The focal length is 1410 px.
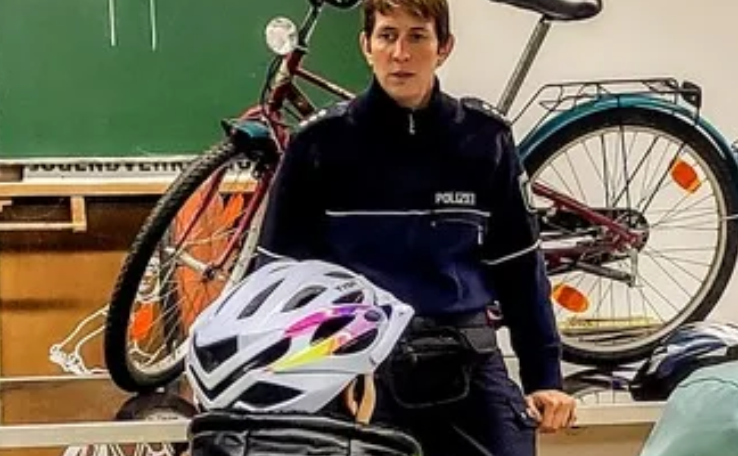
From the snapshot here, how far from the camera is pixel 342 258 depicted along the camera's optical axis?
8.79 feet

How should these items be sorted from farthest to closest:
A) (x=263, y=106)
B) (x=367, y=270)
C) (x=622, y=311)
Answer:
1. (x=622, y=311)
2. (x=263, y=106)
3. (x=367, y=270)

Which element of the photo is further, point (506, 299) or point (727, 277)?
point (727, 277)

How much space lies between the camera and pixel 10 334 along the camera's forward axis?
3847 mm

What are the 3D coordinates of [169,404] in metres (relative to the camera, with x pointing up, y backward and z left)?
(-0.39, -3.13, 0.44)

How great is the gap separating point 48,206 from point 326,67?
88 centimetres

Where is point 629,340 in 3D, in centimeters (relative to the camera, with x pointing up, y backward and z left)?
(-32, -400, -73)

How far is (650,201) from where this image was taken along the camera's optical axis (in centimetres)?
424

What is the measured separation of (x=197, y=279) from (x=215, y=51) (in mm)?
721

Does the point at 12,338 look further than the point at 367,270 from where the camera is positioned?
Yes

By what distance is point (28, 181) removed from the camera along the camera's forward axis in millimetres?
3818

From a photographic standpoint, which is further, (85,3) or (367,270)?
(85,3)

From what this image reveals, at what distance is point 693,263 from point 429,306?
1.88 meters

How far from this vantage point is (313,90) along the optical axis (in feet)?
12.8

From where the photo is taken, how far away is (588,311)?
4.22 metres

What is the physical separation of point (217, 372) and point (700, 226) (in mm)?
2842

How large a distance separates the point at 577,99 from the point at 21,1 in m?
1.63

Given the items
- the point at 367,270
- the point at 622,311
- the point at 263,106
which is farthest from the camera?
the point at 622,311

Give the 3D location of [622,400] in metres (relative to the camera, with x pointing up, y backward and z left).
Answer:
(-0.46, -3.82, -0.68)

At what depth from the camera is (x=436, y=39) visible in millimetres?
2731

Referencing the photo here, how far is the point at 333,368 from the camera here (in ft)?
5.49

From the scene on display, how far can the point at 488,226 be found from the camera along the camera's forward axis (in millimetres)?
2736

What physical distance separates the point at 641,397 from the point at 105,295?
1485mm
